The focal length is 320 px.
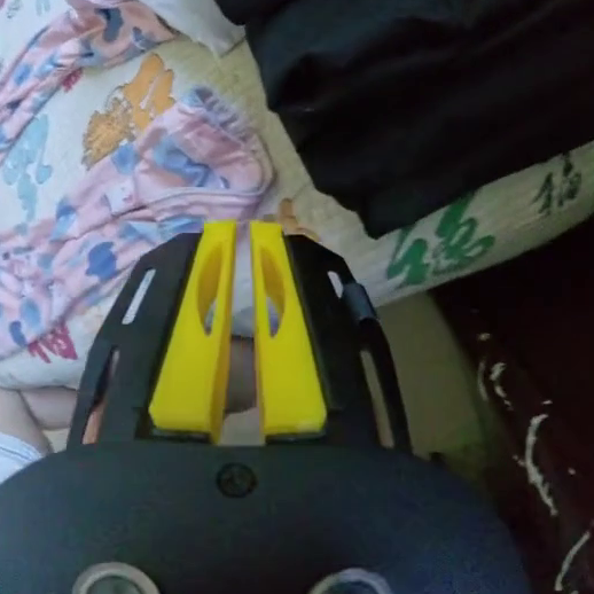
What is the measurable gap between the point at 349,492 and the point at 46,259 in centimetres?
37.4

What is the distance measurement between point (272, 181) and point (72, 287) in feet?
0.761

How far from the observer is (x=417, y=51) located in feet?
0.328

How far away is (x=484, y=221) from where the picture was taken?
0.200 m

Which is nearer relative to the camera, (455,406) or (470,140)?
(470,140)

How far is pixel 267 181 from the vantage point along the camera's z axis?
0.206 metres

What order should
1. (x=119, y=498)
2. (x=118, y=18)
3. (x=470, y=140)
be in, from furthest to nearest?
(x=118, y=18), (x=470, y=140), (x=119, y=498)

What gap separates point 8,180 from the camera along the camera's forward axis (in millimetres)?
297

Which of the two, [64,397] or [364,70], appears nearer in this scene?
[364,70]

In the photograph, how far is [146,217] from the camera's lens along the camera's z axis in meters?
0.235

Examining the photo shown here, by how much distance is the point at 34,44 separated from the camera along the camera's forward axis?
0.225 meters

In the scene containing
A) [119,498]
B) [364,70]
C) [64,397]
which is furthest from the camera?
[64,397]

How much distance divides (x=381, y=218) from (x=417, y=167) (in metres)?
0.034

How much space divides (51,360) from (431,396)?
0.647 meters

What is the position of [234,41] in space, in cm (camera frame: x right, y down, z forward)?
(-4.2, -19.1, 18.9)

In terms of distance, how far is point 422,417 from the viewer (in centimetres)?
62.5

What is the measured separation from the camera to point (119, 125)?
0.763 ft

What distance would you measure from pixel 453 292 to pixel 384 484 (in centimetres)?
30.4

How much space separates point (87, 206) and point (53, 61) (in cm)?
18.2

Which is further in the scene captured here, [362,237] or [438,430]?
[438,430]

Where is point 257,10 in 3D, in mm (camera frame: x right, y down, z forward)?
(-15, -147, 122)

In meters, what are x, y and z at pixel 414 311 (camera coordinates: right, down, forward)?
(0.212, 0.030, 0.571)

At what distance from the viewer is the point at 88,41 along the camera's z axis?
0.657 feet
